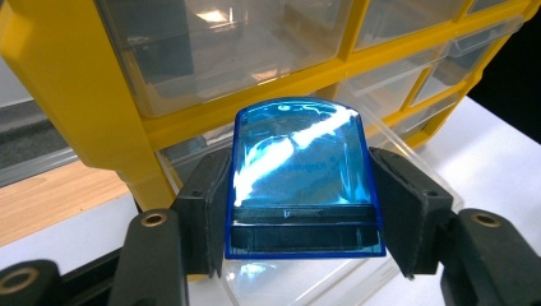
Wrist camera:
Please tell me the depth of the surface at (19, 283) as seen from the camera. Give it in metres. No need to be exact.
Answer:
0.05 m
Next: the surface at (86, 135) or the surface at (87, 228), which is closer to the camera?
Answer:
the surface at (86, 135)
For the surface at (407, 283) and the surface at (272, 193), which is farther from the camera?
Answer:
the surface at (407, 283)
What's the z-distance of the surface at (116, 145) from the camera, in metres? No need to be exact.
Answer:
0.11 m
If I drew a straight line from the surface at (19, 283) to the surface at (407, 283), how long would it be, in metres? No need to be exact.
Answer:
0.34 m
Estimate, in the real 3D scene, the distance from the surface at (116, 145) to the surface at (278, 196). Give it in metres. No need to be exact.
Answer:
0.07 m
